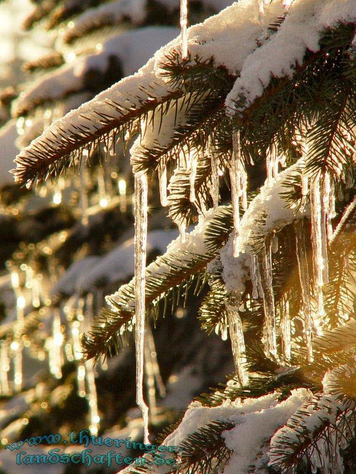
How far is the icicle at (139, 284) located from the spot at (267, 109) (millimetres)? Number only. -> 241
Give me the range from the camera to the icicle at (139, 284). Use millimetres. Number only. -> 723
For the log: distance between the spot at (241, 69) and the spot at (334, 352) (millimetres)? Number only. -> 277
